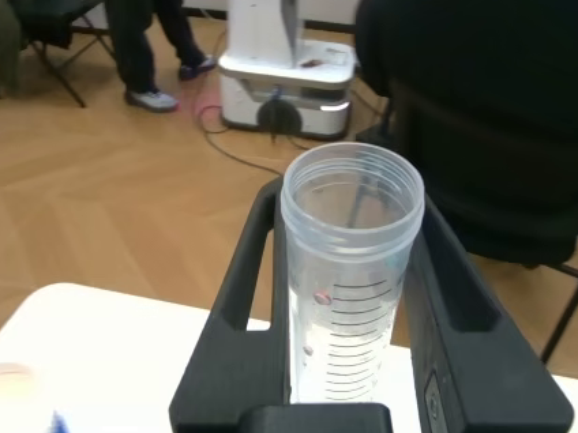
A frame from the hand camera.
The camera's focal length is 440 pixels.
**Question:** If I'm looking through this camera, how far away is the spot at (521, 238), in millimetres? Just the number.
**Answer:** 866

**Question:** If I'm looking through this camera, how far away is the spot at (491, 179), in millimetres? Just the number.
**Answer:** 783

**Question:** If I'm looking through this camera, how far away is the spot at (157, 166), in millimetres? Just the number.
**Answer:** 1774

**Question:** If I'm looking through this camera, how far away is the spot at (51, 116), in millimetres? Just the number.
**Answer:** 2009

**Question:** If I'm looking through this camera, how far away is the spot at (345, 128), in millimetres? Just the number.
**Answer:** 1982

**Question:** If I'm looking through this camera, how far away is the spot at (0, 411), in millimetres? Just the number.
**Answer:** 285

